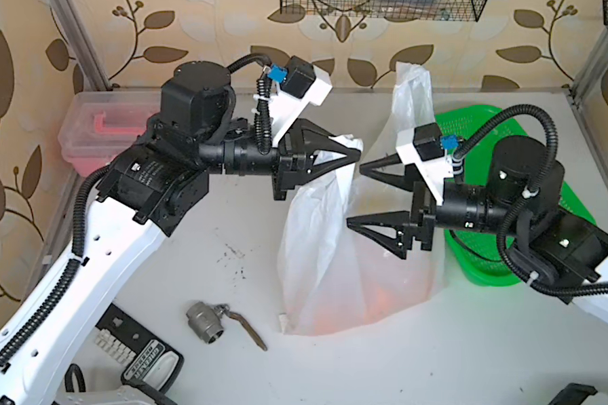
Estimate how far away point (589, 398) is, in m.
0.65
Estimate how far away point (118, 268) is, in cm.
43.2
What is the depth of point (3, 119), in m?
0.89
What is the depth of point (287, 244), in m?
0.70
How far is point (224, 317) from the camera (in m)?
0.87
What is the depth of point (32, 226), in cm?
98.6
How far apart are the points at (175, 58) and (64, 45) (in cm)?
24.1
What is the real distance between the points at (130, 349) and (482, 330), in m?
0.59
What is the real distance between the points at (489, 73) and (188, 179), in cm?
96.0
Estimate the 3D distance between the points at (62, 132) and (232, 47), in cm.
41.2
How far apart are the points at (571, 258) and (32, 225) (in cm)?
94.4
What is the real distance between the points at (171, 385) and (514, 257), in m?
0.58
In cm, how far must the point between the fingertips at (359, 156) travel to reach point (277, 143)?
10.3
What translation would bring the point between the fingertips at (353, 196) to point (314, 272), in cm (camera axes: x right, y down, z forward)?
-4.8, 10.9, 5.0
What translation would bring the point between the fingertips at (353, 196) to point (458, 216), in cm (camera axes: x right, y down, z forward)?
11.6, 1.7, -5.7
